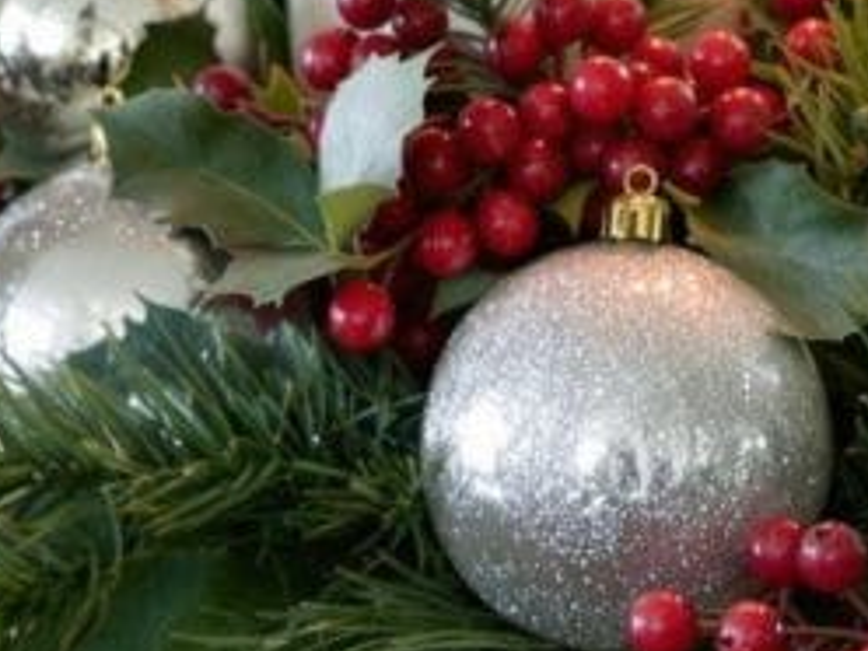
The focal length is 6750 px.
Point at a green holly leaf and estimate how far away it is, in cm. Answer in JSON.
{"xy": [218, 176], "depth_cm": 106.8}
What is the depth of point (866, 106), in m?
1.078
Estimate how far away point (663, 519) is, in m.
1.015
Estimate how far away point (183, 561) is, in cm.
105.8
